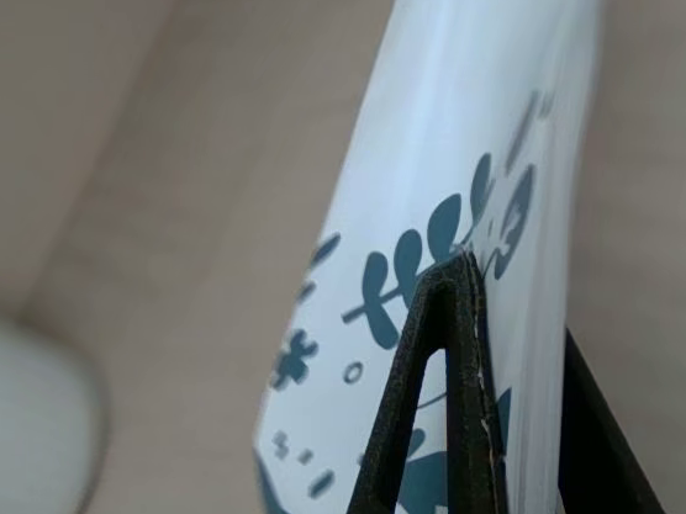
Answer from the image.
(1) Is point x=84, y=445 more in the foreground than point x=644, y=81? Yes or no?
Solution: no
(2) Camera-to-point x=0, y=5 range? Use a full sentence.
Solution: From the viewpoint of this photo, point x=0, y=5 is 33.2 centimetres away.
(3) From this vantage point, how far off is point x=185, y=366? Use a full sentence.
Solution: The camera is separated from point x=185, y=366 by 26.1 centimetres.
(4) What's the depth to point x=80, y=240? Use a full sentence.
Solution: Point x=80, y=240 appears at a camera distance of 33.0 centimetres.
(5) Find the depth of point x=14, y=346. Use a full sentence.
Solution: Relative to the camera, point x=14, y=346 sits at a depth of 26.7 centimetres.
